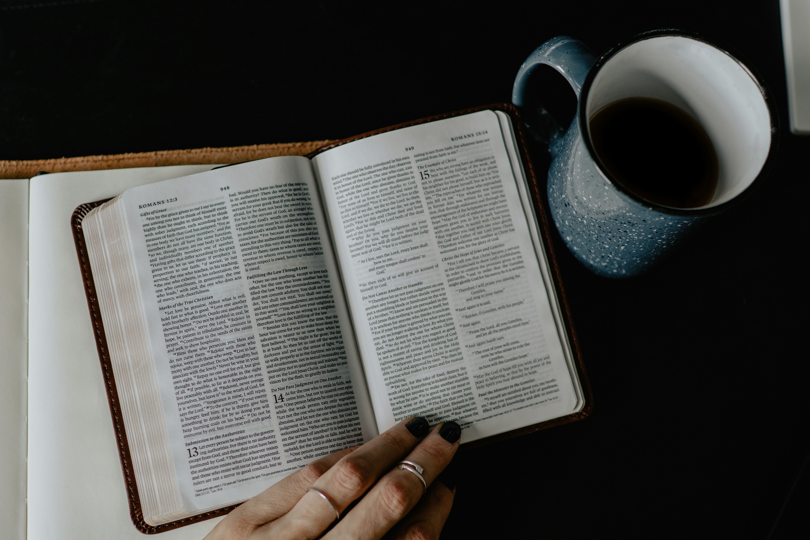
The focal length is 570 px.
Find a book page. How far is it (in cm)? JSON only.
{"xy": [245, 326], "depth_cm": 26.9}
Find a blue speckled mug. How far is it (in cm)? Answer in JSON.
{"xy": [680, 84], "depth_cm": 23.3}
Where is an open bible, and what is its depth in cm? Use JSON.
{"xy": [324, 307], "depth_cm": 27.3}
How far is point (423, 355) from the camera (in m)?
0.273
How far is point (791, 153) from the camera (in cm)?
29.7
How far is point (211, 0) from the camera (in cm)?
31.9
